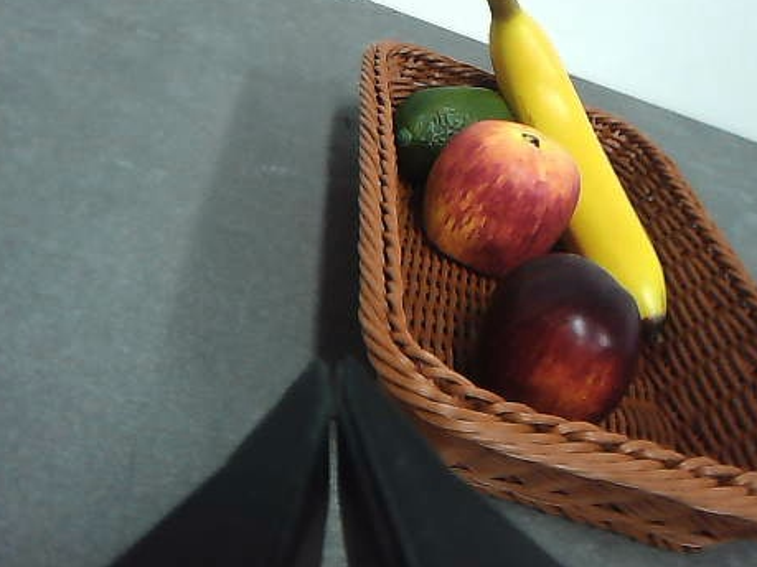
Query: Checking: how far is the banana seen at <606, 233> from the apple seen at <503, 185>? (Unit: cm) Digits only.
Result: 7.7
Query: Planning a pinch grasp on the apple seen at <503, 185>: how wide is it? (Unit: cm) Digits only.
Result: 6.7
Query: Work out how far the banana is from the camera's viewpoint. (Unit: cm) Digits only.
Result: 37.4
Query: Depth estimate for the apple seen at <503, 185>, please. (Unit: cm) Digits only.
Result: 33.2
